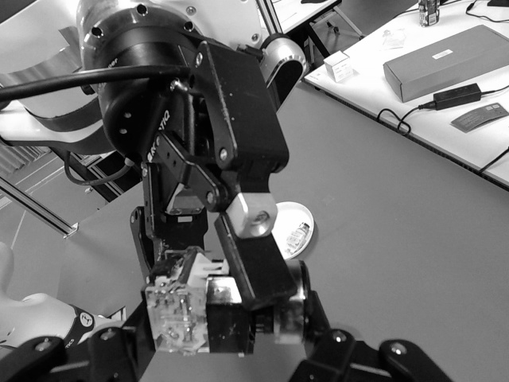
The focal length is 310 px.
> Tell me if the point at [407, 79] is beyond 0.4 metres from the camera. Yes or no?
Yes.
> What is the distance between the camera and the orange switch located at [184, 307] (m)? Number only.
0.125
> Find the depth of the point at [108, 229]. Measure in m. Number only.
1.181
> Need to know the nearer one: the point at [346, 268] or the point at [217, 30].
point at [217, 30]
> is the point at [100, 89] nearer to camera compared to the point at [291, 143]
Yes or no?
Yes.
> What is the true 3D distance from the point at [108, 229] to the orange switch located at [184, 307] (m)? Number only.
1.190
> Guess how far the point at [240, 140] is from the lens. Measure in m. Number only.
0.134
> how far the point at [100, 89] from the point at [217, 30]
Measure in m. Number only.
0.096
